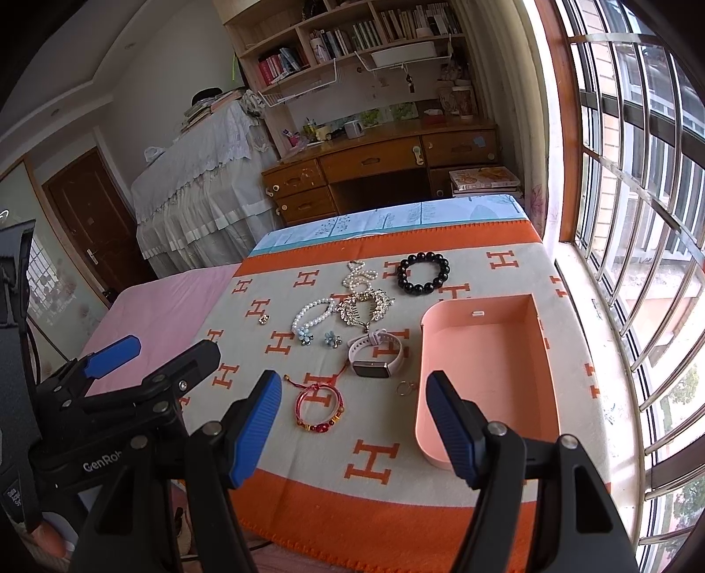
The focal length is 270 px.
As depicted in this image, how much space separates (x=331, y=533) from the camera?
0.619 feet

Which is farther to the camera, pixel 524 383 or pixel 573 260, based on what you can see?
pixel 573 260

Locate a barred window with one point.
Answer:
(638, 220)

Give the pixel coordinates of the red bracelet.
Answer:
(318, 407)

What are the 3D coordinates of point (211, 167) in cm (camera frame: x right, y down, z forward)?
(-84.6, -81.4, 129.5)

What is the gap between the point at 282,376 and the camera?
35.3cm

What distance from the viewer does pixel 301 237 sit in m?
0.64

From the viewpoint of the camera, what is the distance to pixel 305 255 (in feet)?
1.86

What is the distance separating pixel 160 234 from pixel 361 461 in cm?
221.0

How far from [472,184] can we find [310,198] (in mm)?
838

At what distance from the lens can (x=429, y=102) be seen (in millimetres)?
1203

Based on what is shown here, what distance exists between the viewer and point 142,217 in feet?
5.67

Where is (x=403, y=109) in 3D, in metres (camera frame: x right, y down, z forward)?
(0.302, -1.161, 1.289)

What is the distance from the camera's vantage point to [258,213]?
1.42m

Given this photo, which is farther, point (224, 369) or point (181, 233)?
point (181, 233)

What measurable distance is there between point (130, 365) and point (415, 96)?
6.403ft

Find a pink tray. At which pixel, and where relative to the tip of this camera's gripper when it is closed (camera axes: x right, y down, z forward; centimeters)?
(487,375), offset (14.3, 4.0, 12.8)

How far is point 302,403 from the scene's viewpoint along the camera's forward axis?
313 millimetres

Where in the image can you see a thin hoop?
(406,388)

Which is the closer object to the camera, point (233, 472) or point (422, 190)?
point (233, 472)

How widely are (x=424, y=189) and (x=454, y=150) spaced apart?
33.2 centimetres
